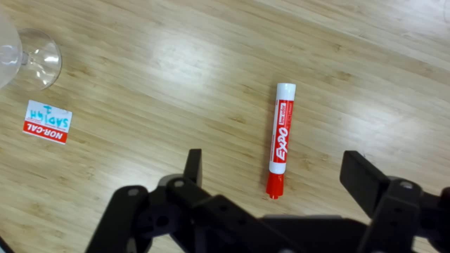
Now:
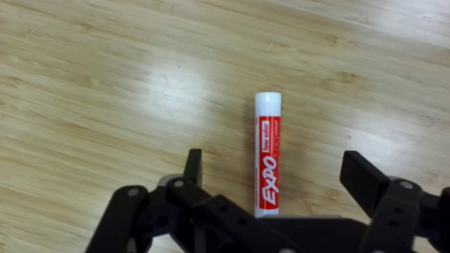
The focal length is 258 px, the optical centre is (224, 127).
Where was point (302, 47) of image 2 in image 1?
[314, 51]
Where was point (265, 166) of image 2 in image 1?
[279, 134]
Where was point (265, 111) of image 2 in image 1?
[284, 96]
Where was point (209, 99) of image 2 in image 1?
[243, 84]
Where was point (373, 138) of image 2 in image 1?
[357, 121]
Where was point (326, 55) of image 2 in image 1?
[331, 58]
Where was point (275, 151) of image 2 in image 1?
[287, 124]
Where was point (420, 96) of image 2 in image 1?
[394, 93]
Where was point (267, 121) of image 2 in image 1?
[284, 103]
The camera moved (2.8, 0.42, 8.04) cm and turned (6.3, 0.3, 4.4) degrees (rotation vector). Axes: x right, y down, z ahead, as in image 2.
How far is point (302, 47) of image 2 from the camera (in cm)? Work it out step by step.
In image 1: (314, 51)
Lens distortion: small
Without the rotation = (314, 51) rotated by (-6.3, -0.3, -4.4) degrees = (305, 75)
Disparity in y = 75 - 47 = 28 px
Pixels from centre = 75 - 127 = -52 px
Depth = (focal length * move down - pixels from centre * move ahead) / disparity = (258 * 0.42 - (-52) * 8.04) / 28 = (108.36 - (-418.08)) / 28 = 526.44 / 28 = 18.8 cm
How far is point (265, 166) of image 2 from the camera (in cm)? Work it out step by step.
In image 1: (279, 134)
Lens distortion: small
Without the rotation = (279, 134) rotated by (-6.3, -0.3, -4.4) degrees = (280, 158)
Disparity in x = 280 - 265 = 15 px
Pixels from centre = 280 - 224 = 56 px
Depth = (focal length * move right - pixels from centre * move ahead) / disparity = (258 * 2.8 - 56 * 8.04) / 15 = (722.4 - 450.24) / 15 = 272.16 / 15 = 18.1 cm
